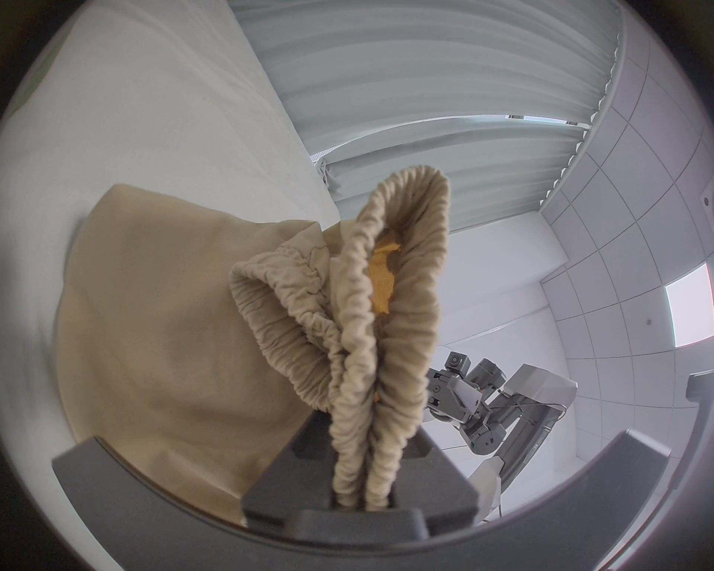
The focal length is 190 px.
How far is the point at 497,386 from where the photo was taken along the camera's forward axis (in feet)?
0.796

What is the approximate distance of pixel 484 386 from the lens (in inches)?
9.91

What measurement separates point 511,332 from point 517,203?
167.3cm

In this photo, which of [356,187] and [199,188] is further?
[356,187]

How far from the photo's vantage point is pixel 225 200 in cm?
23.5

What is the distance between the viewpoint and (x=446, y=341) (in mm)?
2318

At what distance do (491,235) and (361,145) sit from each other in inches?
77.65

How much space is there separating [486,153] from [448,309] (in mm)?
1738

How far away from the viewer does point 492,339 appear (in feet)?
7.268

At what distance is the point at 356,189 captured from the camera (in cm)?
133.9

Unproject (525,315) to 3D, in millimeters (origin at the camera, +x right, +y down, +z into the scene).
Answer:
(2348, 407, 2138)

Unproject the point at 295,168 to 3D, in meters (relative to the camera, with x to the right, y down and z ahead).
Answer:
(-0.229, -0.440, 0.633)

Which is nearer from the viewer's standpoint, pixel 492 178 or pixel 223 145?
pixel 223 145

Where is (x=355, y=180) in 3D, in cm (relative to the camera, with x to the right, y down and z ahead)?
(-0.8, -74.0, 125.5)

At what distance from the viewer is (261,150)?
378 millimetres

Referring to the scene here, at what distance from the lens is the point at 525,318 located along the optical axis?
6.991 ft

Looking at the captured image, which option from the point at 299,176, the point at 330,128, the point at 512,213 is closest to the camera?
the point at 299,176

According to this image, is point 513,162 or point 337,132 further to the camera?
point 513,162

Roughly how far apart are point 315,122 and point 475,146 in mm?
1079

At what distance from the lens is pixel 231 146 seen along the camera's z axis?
0.852ft

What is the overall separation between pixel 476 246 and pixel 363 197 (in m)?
1.568

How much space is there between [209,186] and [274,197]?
0.692 ft

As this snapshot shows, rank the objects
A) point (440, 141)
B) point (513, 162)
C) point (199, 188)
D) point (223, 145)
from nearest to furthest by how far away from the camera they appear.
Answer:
point (199, 188) → point (223, 145) → point (440, 141) → point (513, 162)
